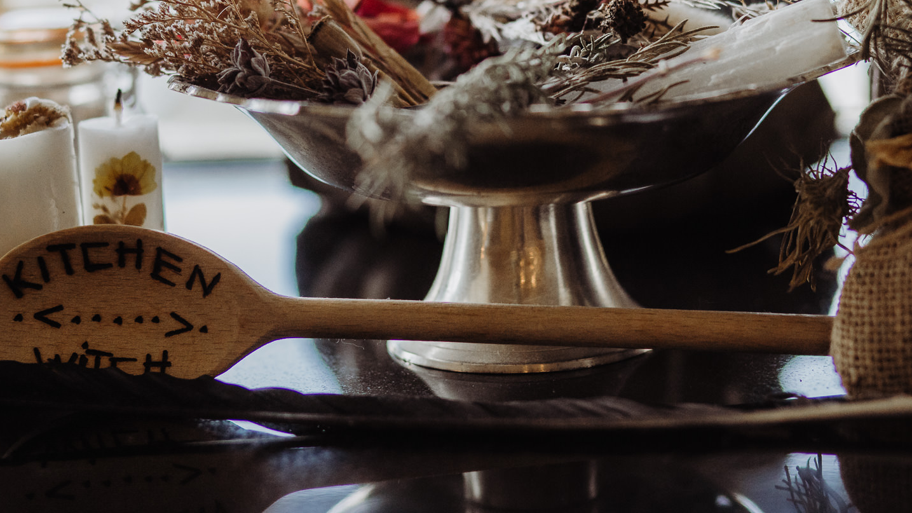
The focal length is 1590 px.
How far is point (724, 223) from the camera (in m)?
0.727
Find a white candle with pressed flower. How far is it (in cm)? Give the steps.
Position in the image: (121, 170)
Edge pixels: (118, 93), (127, 224)
Span in the image = √((127 − 118)² + (224 − 93)²) = 131 px
Actual span ≈ 5.1 cm
Distance from the camera = focal length × actual span / span in the image = 1590 × 5.1 / 131 = 61.9 cm
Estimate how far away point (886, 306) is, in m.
0.490
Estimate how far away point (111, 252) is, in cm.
54.1
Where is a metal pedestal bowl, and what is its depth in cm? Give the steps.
Position in the image: (529, 202)
Edge pixels: (177, 90), (811, 75)
Span in the image = √((811 − 177)² + (90 − 75)²) = 634 px
Actual span ≈ 21.2 cm
Distance from the camera = focal length × actual span / span in the image = 1590 × 21.2 / 634 = 53.2 cm
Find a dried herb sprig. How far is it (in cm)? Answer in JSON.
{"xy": [237, 23], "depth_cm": 56.1}
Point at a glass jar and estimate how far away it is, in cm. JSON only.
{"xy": [17, 63], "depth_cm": 71.0}
